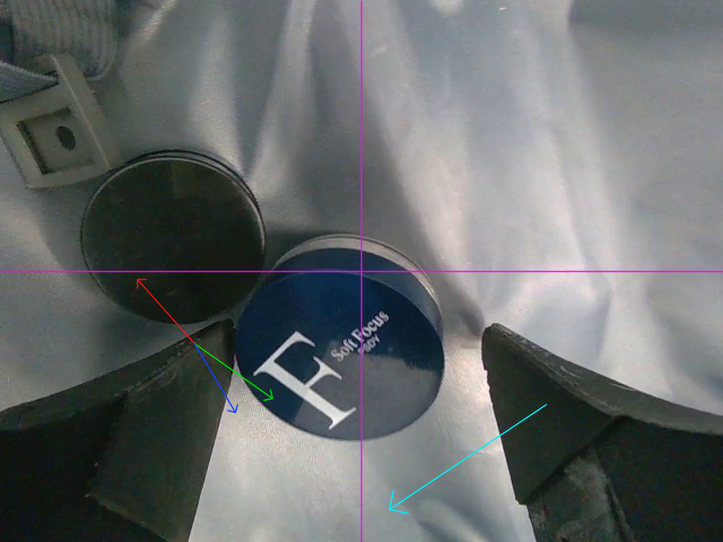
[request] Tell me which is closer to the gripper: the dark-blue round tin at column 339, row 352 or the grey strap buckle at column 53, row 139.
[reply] Closer one's the dark-blue round tin.
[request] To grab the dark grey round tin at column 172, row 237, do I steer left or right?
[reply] The dark grey round tin at column 172, row 237? left.
